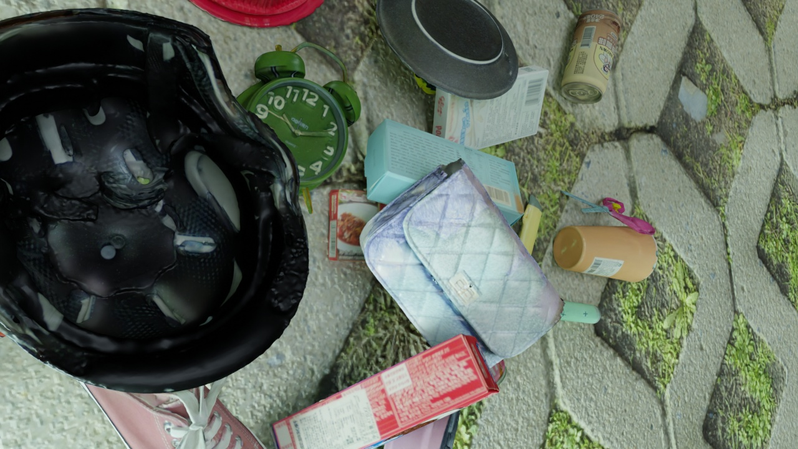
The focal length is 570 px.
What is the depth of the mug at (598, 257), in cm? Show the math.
Endpoints: (553, 241), (657, 259)
Real size ≈ 14.2 cm
Size in pixels = √((657 − 553)² + (259 − 241)²) = 106 px
Depth = focal length × real size / size in pixels = 570 × 14.2 / 106 = 76.4 cm
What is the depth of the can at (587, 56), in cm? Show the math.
Endpoints: (603, 10), (579, 103)
Real size ≈ 13.0 cm
Size in pixels = √((603 − 579)² + (103 − 10)²) = 96 px
Depth = focal length × real size / size in pixels = 570 × 13.0 / 96 = 77.2 cm
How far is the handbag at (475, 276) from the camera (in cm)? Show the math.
Endpoints: (402, 193), (521, 353)
Real size ≈ 19.5 cm
Size in pixels = √((521 − 402)² + (353 − 193)²) = 199 px
Depth = focal length × real size / size in pixels = 570 × 19.5 / 199 = 55.9 cm
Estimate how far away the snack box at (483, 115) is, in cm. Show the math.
Endpoints: (432, 126), (544, 97)
Real size ≈ 13.7 cm
Size in pixels = √((544 − 432)² + (126 − 97)²) = 116 px
Depth = focal length × real size / size in pixels = 570 × 13.7 / 116 = 67.3 cm
